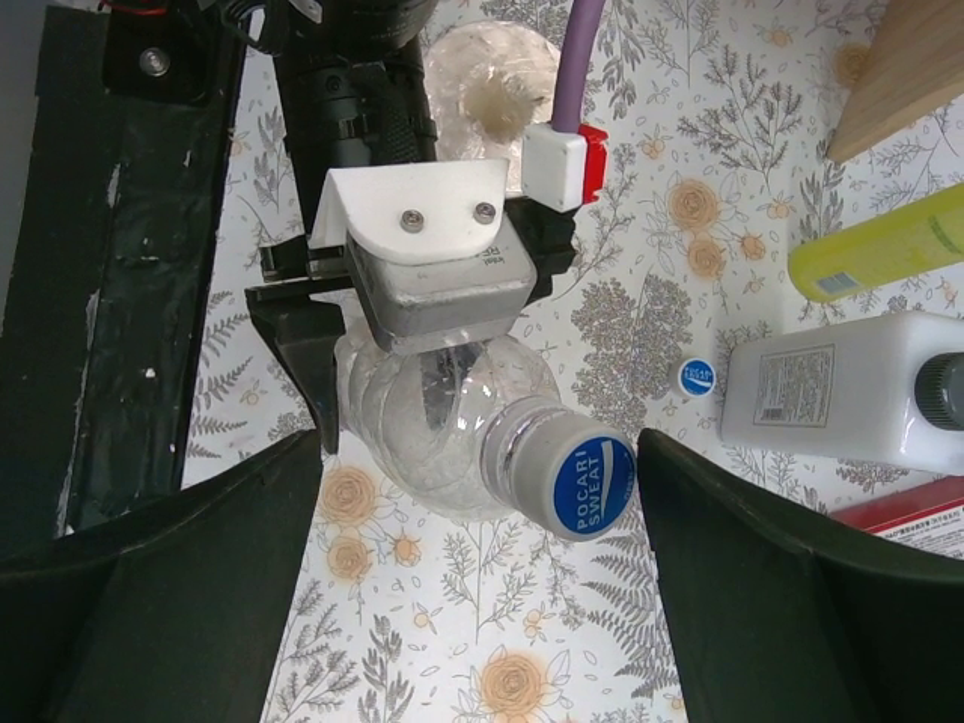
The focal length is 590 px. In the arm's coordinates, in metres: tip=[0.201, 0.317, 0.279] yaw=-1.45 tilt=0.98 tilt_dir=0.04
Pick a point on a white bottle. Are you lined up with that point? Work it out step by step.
White bottle: pixel (844, 395)
Going straight down, the gripper lands at: (471, 443)
Offset right in the image ≈ 0.206 m
Offset up in the image ≈ 0.021 m
Image right, in the arm's axes = (cos(yaw), sin(yaw)) = (cos(-1.45), sin(-1.45)) = (0.121, -0.993)
Image up, in the arm's axes = (-sin(yaw), cos(yaw)) = (0.993, 0.121)
Move = offset right * image right + offset up * image up = 0.206 * (0.121, -0.993) + 0.021 * (0.993, 0.121) = (0.046, -0.202) m
Target = tip + move = (0.201, 0.317) + (0.046, -0.202) = (0.247, 0.115) m
Distance to move = sqrt(0.046^2 + (-0.202)^2) = 0.207 m
Lined up (within 0.02 m)? 0.207 >= 0.02, so no
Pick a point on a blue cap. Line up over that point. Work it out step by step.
Blue cap: pixel (591, 485)
Going straight down, the gripper lands at: (471, 443)
Offset right in the image ≈ 0.025 m
Offset up in the image ≈ -0.009 m
Image right, in the arm's axes = (cos(yaw), sin(yaw)) = (cos(-1.45), sin(-1.45)) = (0.121, -0.993)
Image up, in the arm's axes = (-sin(yaw), cos(yaw)) = (0.993, 0.121)
Move = offset right * image right + offset up * image up = 0.025 * (0.121, -0.993) + (-0.009) * (0.993, 0.121) = (-0.006, -0.026) m
Target = tip + move = (0.201, 0.317) + (-0.006, -0.026) = (0.195, 0.291) m
Distance to move = sqrt((-0.006)^2 + (-0.026)^2) = 0.027 m
Lined up before the move (within 0.02 m)? 0.027 >= 0.02, so no
